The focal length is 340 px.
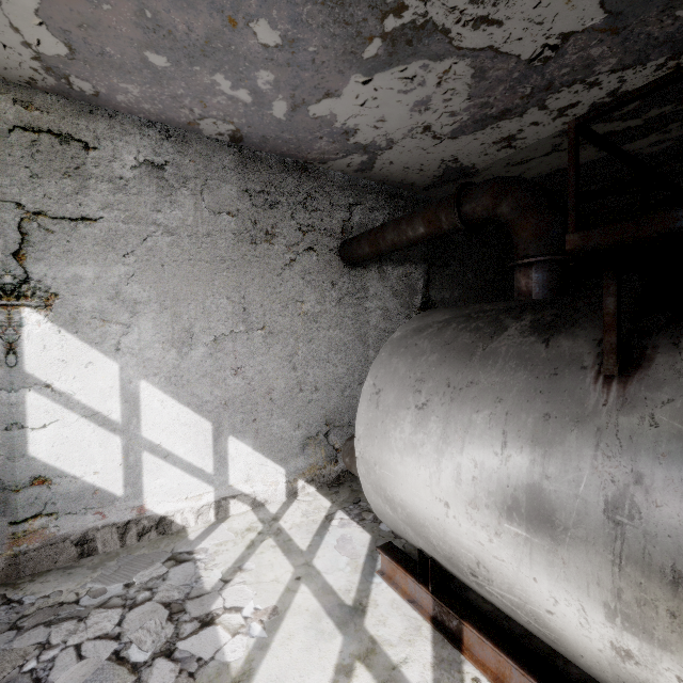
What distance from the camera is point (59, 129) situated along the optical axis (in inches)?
196

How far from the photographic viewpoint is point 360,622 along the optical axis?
3.97 metres

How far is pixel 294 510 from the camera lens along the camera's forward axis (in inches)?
256

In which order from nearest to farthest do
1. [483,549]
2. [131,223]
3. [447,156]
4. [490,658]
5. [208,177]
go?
[483,549], [490,658], [131,223], [208,177], [447,156]

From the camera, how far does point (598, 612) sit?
87.7 inches

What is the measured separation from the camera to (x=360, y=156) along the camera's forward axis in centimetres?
688

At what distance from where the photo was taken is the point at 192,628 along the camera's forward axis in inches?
155

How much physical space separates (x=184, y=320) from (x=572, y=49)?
6.76 meters

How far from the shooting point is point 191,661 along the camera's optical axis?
3527 millimetres

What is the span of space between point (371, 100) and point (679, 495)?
5.81 meters

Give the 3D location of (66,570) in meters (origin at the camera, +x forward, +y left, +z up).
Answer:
(4.95, 3.98, -3.32)

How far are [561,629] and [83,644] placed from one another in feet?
15.3

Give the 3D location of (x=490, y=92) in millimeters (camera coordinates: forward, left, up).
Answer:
(5090, -2219, 3714)

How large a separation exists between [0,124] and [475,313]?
22.3ft

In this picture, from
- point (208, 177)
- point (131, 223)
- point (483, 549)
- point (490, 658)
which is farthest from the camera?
point (208, 177)

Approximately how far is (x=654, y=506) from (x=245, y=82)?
6.25 metres

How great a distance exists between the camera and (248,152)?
6.46m

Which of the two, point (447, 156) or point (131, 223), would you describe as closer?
point (131, 223)

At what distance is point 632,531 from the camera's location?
2045mm

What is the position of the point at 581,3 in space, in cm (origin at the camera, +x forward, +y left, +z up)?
(372, -261, 368)

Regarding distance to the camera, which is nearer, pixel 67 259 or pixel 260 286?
pixel 67 259

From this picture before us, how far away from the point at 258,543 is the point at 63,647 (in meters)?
2.48

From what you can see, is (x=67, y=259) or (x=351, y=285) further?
(x=351, y=285)
